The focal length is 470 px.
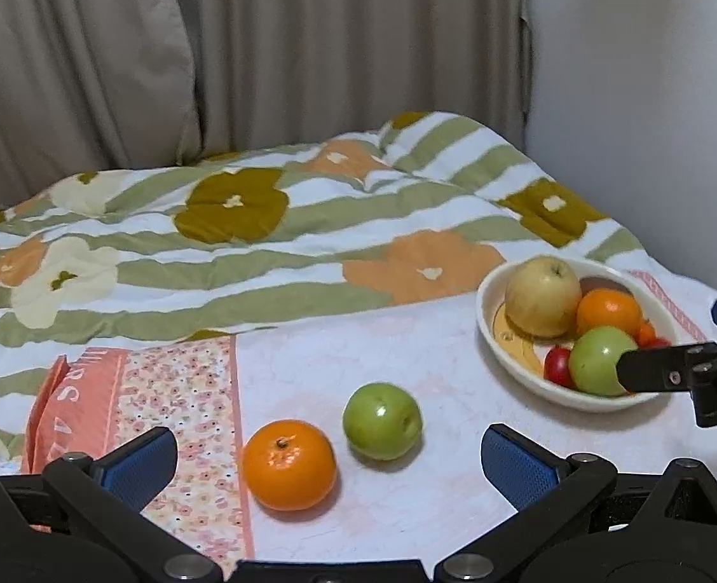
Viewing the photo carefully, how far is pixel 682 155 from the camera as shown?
86.2 cm

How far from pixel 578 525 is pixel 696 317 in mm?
486

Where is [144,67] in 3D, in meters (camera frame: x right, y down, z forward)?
(-0.530, -0.581, 1.020)

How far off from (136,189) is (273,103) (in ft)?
1.565

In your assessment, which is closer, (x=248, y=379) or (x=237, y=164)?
(x=248, y=379)

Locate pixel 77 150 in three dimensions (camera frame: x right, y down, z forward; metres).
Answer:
(-0.806, -0.426, 1.163)

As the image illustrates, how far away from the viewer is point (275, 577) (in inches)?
2.26

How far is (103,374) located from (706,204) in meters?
1.128

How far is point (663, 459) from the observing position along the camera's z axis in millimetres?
297

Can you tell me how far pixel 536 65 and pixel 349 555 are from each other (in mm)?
1498

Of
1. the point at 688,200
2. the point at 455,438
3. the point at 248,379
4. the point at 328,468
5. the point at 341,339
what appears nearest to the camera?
the point at 328,468

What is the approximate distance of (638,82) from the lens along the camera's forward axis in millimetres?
930

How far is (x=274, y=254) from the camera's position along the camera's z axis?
0.868 metres

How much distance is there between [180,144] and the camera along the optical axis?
3.861ft

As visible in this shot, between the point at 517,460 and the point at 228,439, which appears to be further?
the point at 228,439

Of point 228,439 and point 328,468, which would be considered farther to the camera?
point 228,439

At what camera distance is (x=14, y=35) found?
913mm

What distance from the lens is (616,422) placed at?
0.331 metres

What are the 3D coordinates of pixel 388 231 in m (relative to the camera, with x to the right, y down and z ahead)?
(0.056, -0.115, 0.898)

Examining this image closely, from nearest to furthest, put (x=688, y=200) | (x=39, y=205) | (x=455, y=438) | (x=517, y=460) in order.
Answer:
(x=517, y=460), (x=455, y=438), (x=688, y=200), (x=39, y=205)

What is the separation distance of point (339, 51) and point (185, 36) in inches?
18.14

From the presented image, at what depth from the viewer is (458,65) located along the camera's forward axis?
1380 mm

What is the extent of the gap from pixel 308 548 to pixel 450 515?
9.5 centimetres
